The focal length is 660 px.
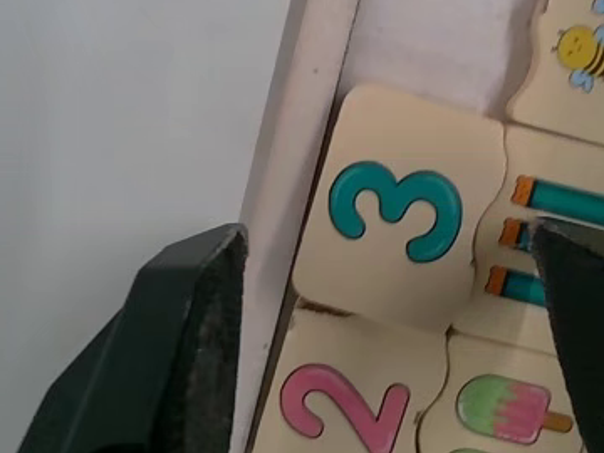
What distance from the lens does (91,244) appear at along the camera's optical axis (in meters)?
0.121

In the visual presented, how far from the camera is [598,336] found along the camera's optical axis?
0.255 ft

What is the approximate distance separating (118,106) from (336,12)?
41mm

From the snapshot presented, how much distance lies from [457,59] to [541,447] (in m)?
0.068

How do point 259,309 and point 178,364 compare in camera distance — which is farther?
point 259,309

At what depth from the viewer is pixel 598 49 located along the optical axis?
0.325 ft

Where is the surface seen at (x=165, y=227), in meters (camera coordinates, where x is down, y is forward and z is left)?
(0.000, 0.118, 0.024)

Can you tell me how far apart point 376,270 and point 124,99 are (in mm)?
52

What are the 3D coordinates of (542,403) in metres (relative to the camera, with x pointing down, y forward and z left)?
(0.030, 0.113, -0.041)

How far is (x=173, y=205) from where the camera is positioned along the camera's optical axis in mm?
117

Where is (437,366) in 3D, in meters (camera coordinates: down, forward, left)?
(0.024, 0.114, -0.023)

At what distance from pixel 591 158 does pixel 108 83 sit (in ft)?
0.267

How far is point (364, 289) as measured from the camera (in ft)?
0.369

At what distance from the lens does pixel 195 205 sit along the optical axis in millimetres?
117

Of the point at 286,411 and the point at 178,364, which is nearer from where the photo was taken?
the point at 178,364

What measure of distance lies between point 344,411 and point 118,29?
7.6cm

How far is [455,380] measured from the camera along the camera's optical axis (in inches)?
4.50

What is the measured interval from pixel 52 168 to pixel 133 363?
6.5 cm

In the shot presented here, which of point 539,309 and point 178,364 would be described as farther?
point 539,309

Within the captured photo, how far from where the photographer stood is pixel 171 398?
0.204 ft

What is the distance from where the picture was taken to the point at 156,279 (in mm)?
74
